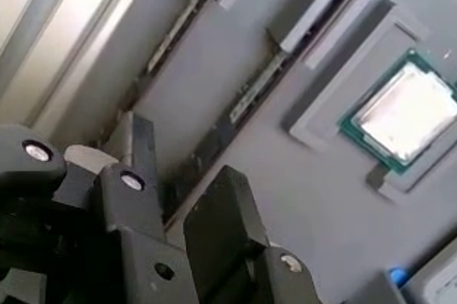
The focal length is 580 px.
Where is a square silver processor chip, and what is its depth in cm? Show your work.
Position in the image: (412, 108)
Opposite edges: (376, 147), (442, 80)
Apparent span = sqrt((442 - 376)**2 + (147 - 80)**2) = 94 px
Real span ~ 3.3 cm
Distance = focal length * real span / apparent span = 580 * 3.3 / 94 = 20.4 cm
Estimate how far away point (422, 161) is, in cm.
22.8
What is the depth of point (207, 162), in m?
0.226
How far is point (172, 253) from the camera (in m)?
0.099
